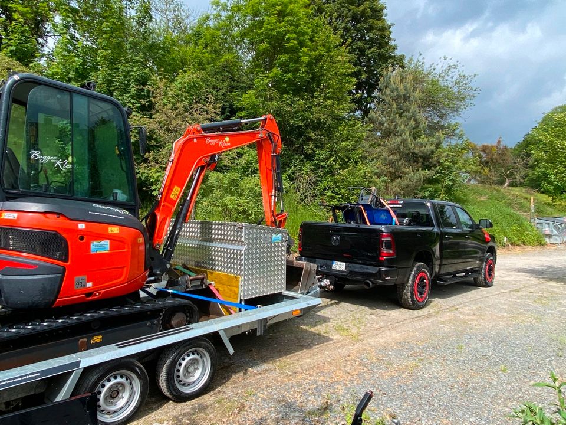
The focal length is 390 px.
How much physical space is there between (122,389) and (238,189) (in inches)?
336

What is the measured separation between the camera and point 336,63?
58.5 ft

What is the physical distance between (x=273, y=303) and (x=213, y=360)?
1.49m

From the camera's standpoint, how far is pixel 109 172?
3.90 m

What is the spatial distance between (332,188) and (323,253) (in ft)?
26.9

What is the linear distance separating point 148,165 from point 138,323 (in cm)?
854

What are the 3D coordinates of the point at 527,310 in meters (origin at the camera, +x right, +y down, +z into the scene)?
(4.63, 1.86, 7.47)

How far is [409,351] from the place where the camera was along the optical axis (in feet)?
17.1

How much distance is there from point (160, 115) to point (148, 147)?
1.13m

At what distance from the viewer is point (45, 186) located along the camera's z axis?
3383 mm

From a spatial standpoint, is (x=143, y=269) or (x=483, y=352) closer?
(x=143, y=269)

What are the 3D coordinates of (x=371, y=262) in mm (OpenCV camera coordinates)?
(1512, 854, 6766)

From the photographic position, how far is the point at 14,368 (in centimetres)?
290

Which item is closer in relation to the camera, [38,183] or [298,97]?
[38,183]

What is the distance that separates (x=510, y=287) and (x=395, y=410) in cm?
744

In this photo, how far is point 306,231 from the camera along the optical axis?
782 cm

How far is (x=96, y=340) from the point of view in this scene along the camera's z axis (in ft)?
11.5

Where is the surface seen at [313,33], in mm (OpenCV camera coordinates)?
(1405, -8122, 17906)

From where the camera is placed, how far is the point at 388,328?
614 cm

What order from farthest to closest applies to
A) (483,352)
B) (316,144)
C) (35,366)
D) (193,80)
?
(316,144)
(193,80)
(483,352)
(35,366)

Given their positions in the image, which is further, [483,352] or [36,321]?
[483,352]

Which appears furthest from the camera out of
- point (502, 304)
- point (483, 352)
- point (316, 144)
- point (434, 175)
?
point (434, 175)

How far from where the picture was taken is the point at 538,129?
12531 mm
